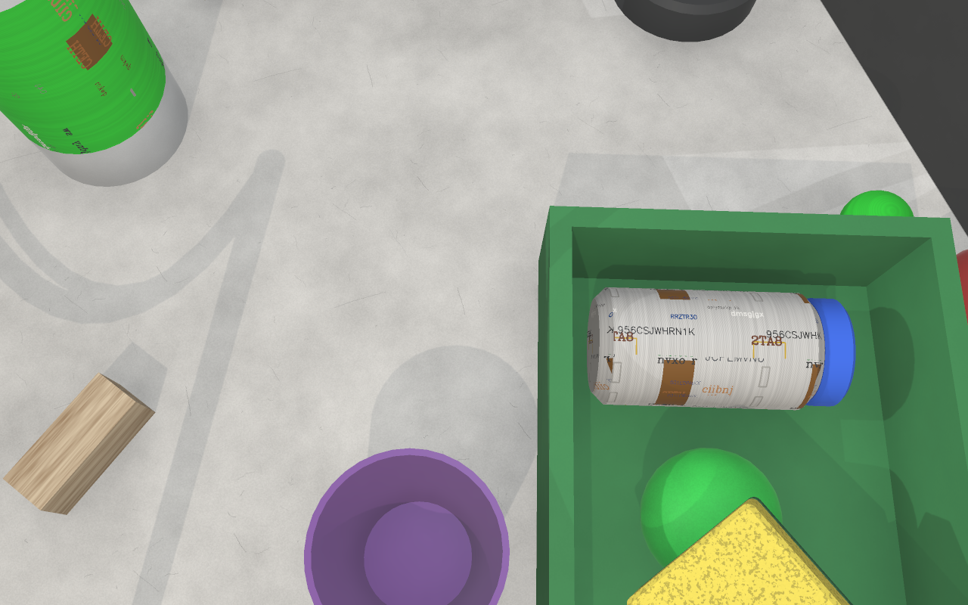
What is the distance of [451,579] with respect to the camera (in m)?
0.426

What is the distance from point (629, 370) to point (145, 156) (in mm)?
303

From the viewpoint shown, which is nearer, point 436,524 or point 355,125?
point 436,524

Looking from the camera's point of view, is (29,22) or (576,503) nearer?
(29,22)

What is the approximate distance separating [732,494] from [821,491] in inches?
3.72

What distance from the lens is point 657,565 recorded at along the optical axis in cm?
43.1

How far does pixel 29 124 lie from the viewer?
0.434 m

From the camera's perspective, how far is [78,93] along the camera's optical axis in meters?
0.415

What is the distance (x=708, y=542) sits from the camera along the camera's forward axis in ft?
1.145

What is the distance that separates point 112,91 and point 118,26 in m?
0.034

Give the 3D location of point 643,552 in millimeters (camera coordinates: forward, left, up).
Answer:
(433, -83, -130)

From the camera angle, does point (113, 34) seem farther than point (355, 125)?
No

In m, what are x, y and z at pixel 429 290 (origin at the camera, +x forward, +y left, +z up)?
(0.480, 0.032, 0.007)

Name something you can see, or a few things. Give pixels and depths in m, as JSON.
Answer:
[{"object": "jar", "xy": [718, 349], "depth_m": 0.406}, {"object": "block", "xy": [79, 445], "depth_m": 0.421}]

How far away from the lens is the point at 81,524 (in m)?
0.437

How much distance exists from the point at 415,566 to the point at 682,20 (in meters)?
0.357

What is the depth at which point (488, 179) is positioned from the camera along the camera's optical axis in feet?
1.652

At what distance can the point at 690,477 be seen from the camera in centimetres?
38.8
